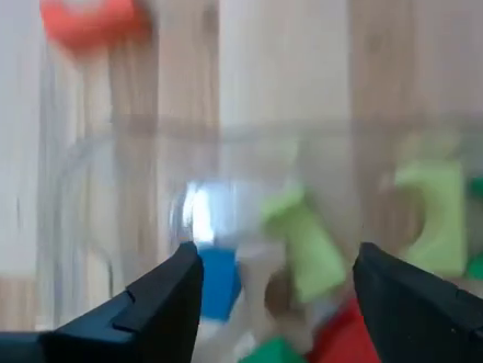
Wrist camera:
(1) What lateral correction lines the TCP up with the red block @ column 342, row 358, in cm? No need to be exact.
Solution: right by 4
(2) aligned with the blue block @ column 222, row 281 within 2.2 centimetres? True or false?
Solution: False
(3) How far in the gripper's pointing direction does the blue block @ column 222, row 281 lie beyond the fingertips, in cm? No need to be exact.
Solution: 6
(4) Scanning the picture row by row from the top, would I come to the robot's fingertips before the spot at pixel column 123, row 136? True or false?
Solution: False
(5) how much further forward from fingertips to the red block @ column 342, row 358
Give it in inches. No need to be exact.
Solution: 2
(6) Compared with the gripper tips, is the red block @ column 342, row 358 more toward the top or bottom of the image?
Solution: Bottom
